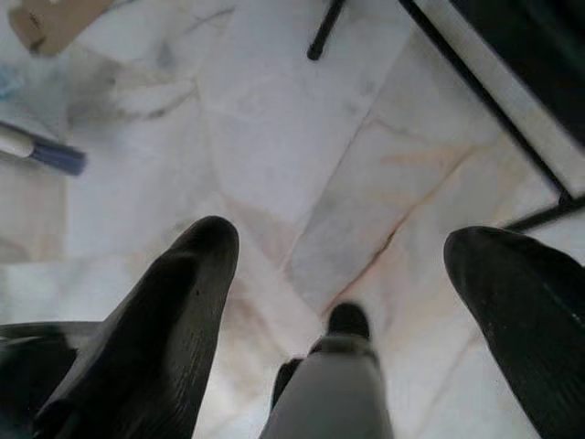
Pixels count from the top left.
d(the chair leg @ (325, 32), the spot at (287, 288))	17.8 inches
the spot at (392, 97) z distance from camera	24.6 inches
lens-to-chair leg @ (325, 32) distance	25.1 inches
